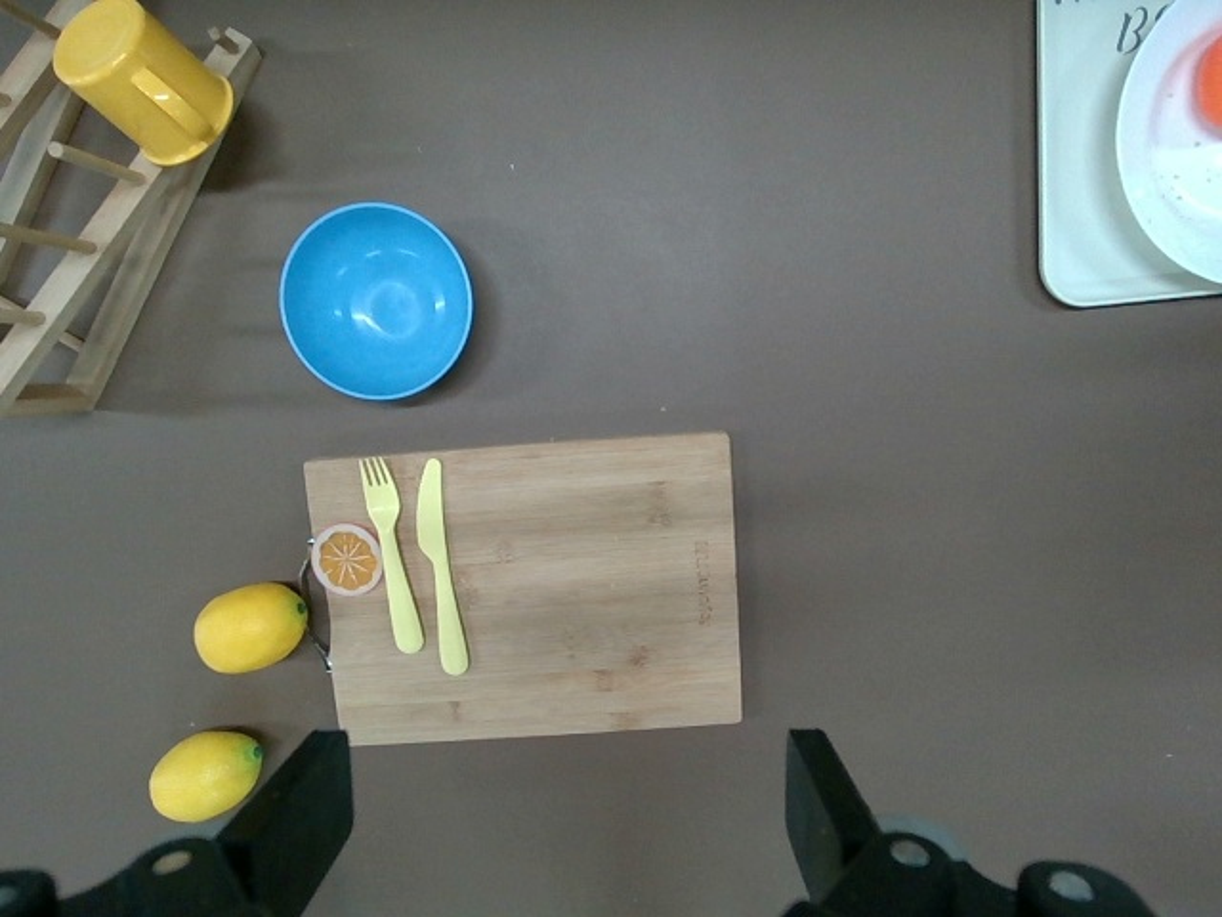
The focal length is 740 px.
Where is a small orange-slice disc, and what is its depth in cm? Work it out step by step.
Position in the image: (346, 558)
Endpoints: (346, 524), (346, 595)
Size in pixels = 595 - 524 = 71 px
Real size: about 5.6 cm
Distance from the camera = focal length * real size / size in pixels = 740 * 5.6 / 71 = 58.4 cm
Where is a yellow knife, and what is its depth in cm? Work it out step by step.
Position in the image: (430, 516)
Endpoints: (424, 467), (454, 673)
Size in pixels = sqrt((454 - 424)^2 + (673 - 467)^2) = 208 px
Real size: about 16.7 cm
Distance from the camera = focal length * real size / size in pixels = 740 * 16.7 / 208 = 59.4 cm
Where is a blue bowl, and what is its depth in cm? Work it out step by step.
Position in the image: (375, 287)
Endpoints: (377, 203), (377, 398)
Size in pixels = 398 - 203 = 195 px
Real size: about 13.7 cm
Distance from the camera = focal length * real size / size in pixels = 740 * 13.7 / 195 = 52.0 cm
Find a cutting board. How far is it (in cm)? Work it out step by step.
Position in the image: (592, 549)
Endpoints: (327, 602), (735, 578)
Size in pixels = sqrt((735 - 327)^2 + (602 - 578)^2) = 409 px
Real size: about 32.4 cm
Distance from the camera = focal length * real size / size in pixels = 740 * 32.4 / 409 = 58.6 cm
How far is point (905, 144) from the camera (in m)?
0.55
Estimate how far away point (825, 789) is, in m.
0.12
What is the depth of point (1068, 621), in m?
0.60
